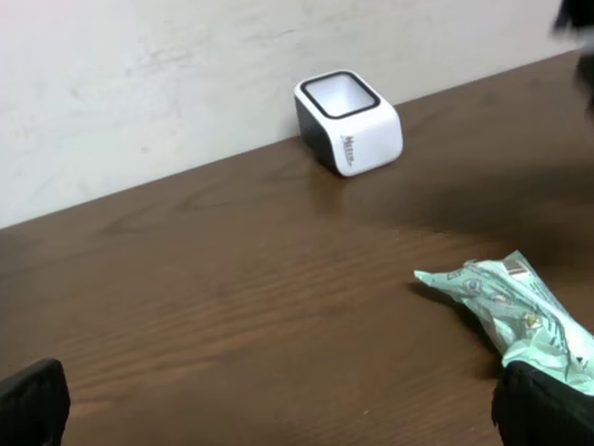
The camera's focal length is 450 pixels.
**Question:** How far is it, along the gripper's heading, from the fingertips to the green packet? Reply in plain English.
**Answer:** 14.2 cm or so.

